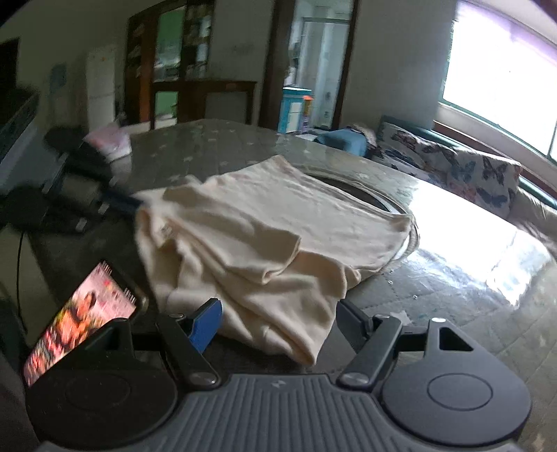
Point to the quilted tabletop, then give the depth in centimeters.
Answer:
[452,296], 25.1 centimeters

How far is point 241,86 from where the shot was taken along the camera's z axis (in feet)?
7.06

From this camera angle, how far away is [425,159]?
1.53m

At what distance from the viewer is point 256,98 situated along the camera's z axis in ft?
7.71

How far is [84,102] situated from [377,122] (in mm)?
4085

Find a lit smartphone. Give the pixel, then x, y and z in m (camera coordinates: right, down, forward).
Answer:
[78,313], at (-0.161, 0.057, 0.157)

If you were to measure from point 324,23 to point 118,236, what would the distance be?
458.2 cm

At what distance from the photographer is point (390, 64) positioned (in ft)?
5.10

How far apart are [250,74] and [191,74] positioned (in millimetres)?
600

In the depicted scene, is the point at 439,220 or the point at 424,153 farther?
the point at 424,153

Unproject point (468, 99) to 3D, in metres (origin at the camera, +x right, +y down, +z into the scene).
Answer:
(1.888, -1.427, 1.776)

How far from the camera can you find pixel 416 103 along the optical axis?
63.24 inches

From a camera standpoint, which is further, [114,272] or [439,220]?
[439,220]

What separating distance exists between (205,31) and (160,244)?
3.59 metres

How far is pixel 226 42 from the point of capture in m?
2.17

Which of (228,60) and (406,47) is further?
(228,60)

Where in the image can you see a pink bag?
(109, 142)

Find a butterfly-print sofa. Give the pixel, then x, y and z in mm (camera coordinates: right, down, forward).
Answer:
(463,170), at (1262, -490, 1402)

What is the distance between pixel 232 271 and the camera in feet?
0.72

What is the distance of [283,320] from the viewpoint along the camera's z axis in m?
0.18

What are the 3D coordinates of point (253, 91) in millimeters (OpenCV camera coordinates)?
(-253, -1526, 2307)
